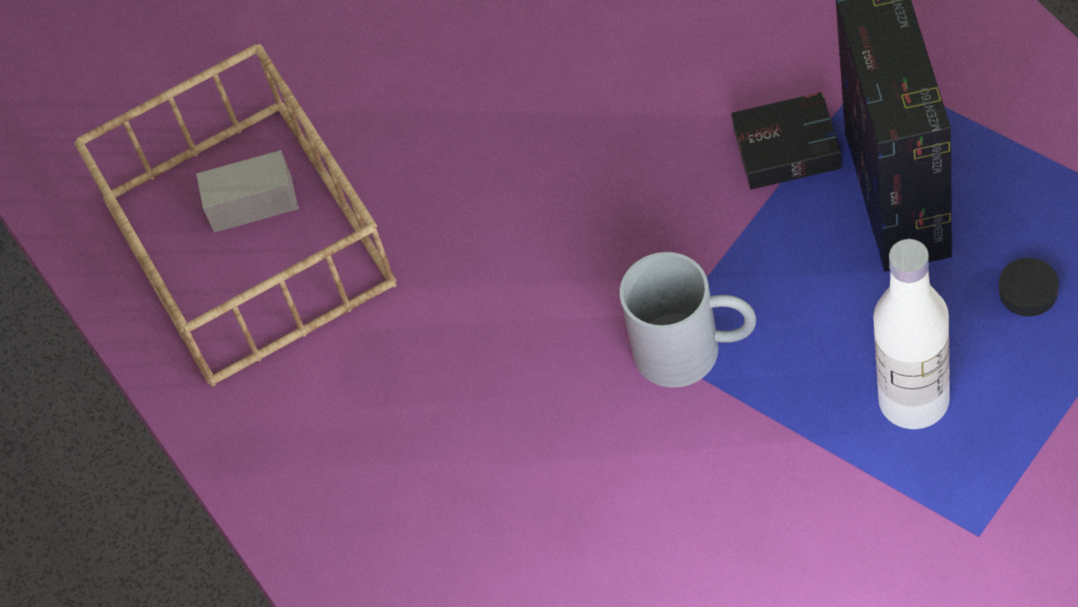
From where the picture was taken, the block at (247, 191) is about 2.38m away.
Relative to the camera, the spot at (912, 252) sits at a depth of 2.02m.
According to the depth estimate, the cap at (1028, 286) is 2.24m from the camera.
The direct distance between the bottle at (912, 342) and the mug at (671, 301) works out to 0.27m.
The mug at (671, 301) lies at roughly 2.27m from the camera.
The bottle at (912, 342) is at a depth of 2.08m.
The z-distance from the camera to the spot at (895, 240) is 2.25m.
